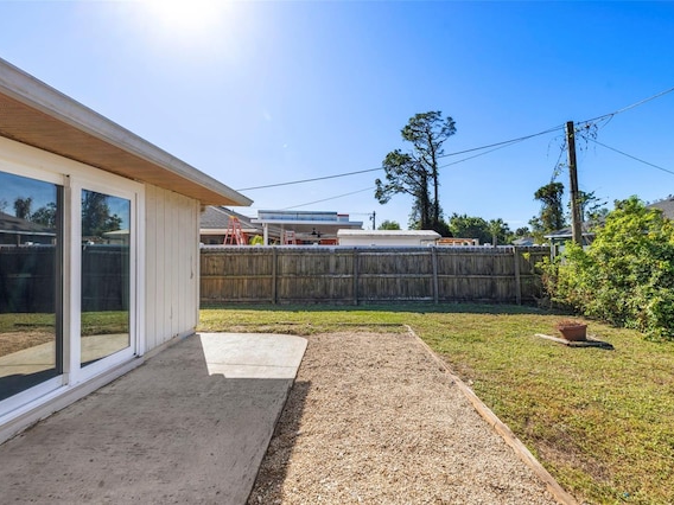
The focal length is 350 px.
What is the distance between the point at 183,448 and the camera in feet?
7.66

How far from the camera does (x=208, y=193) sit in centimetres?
517

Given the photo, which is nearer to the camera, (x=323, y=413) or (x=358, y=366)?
(x=323, y=413)

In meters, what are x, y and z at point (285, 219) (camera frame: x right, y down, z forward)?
(-2.56, -1.63, 17.35)

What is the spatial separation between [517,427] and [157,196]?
4.75m

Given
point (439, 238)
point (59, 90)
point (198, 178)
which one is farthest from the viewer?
point (439, 238)

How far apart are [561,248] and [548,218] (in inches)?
1085

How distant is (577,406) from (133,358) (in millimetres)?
4662

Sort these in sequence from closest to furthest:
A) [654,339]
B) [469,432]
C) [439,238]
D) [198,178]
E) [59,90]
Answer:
[59,90] < [469,432] < [198,178] < [654,339] < [439,238]

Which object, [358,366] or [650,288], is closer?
[358,366]

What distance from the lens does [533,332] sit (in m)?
6.16

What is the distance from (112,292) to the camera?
3.77 m

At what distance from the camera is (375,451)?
7.58 ft

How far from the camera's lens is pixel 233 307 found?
9370 millimetres

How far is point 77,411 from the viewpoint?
9.56ft

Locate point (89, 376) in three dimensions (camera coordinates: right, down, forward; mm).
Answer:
(-2350, 1179, 3375)

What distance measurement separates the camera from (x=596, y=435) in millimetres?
2519

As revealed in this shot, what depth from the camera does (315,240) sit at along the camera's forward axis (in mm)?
23081

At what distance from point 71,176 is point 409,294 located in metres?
8.33

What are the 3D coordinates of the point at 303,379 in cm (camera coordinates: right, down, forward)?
(-36, 139, 377)

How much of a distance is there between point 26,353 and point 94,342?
2.31 ft

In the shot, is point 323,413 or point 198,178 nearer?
point 323,413

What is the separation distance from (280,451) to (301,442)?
0.16 m
